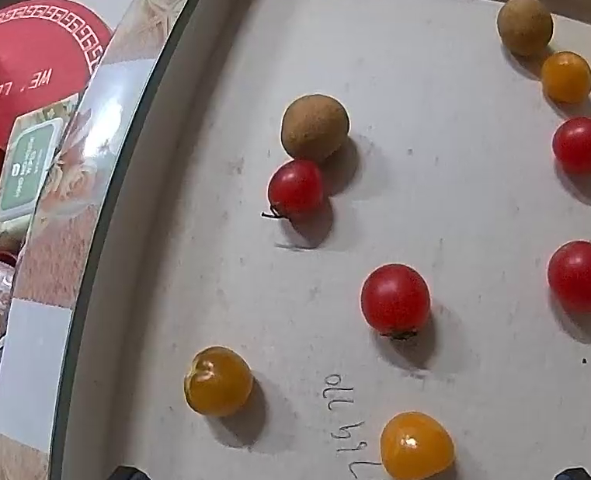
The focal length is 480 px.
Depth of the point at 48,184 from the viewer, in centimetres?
I'd say 21.3 centimetres.

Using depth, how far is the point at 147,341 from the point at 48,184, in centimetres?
It comes to 10.3 centimetres.

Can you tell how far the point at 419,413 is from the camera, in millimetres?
Maybe 142 millimetres.

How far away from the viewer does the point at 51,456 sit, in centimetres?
Maybe 13.0 centimetres.

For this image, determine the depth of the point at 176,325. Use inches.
That's 6.7 inches.

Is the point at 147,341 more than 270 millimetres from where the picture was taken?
no

